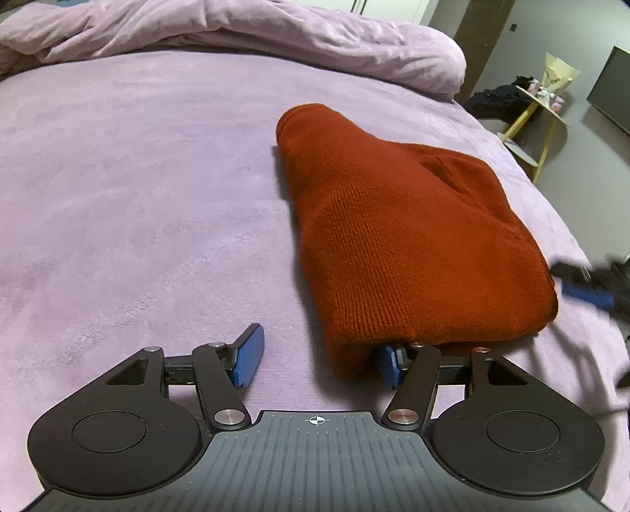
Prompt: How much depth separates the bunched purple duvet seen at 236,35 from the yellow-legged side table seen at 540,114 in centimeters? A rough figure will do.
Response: 91

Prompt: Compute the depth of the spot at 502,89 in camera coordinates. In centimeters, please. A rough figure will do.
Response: 167

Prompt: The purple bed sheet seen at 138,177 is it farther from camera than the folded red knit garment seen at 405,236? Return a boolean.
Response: true

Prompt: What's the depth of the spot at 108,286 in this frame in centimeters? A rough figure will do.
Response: 15

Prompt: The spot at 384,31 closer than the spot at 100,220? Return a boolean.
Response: false

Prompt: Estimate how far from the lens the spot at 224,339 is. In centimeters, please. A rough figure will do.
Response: 15

